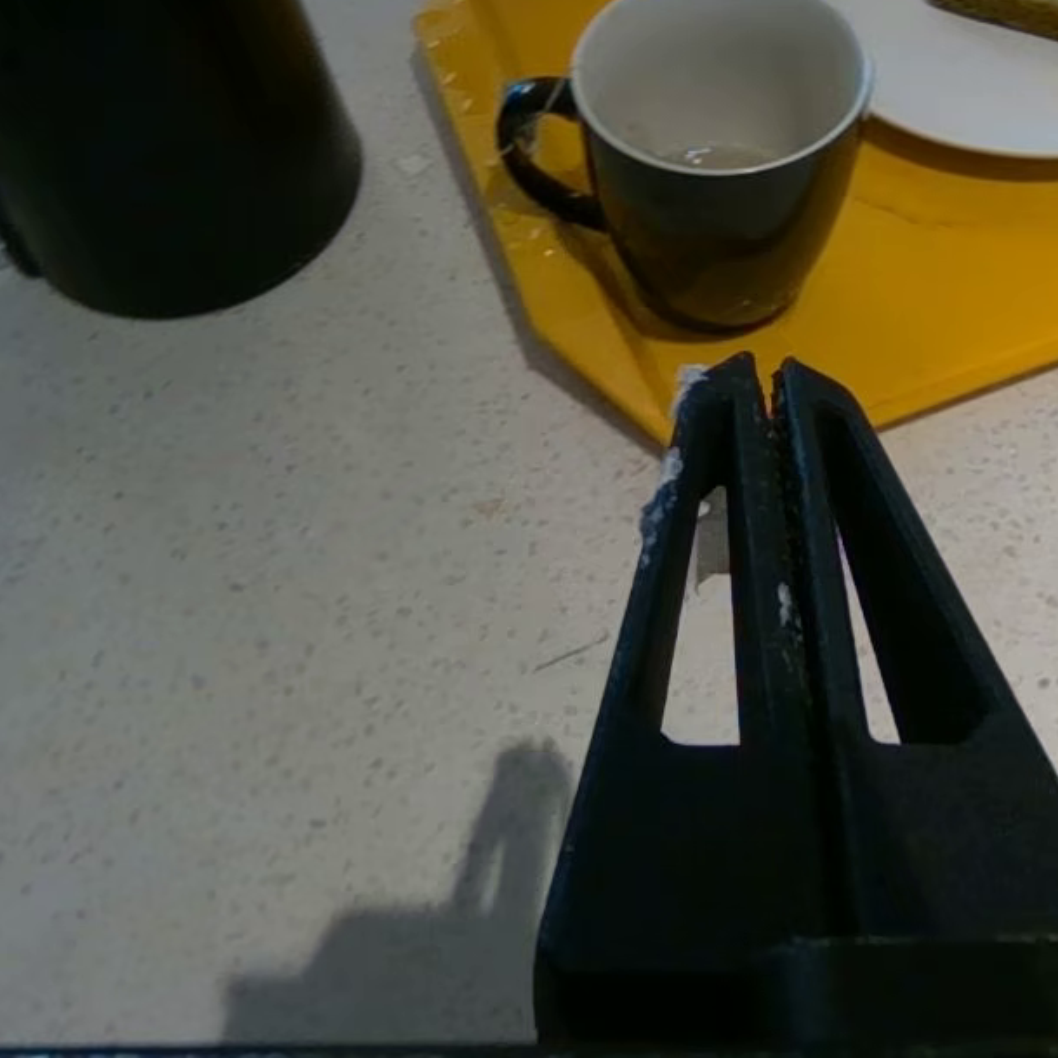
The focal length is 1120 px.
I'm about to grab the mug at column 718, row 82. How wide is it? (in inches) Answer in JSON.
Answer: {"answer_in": 3.9}
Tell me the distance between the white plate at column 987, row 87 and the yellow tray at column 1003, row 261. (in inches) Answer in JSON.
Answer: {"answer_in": 3.4}
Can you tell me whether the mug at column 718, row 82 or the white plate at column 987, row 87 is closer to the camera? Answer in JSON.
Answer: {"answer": "mug"}
